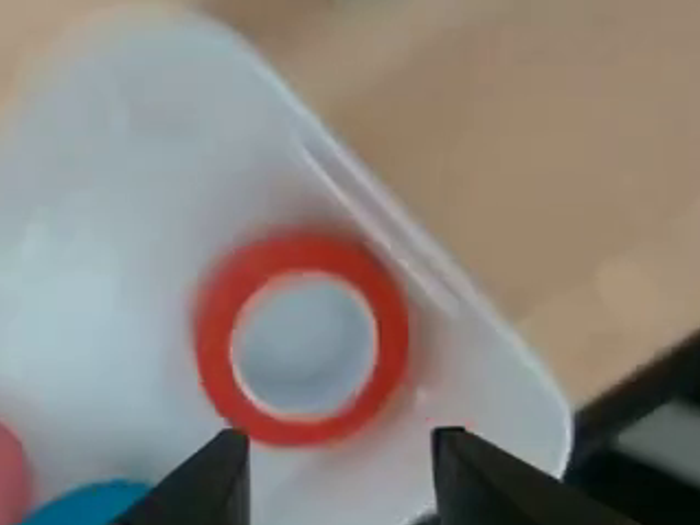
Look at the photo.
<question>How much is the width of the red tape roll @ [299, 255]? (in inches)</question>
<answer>2.6 inches.</answer>
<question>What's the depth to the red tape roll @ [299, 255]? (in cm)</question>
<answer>21.5 centimetres.</answer>
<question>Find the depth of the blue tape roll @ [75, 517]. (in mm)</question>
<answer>212 millimetres.</answer>
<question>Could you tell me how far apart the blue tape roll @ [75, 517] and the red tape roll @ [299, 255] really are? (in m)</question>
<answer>0.103 metres.</answer>
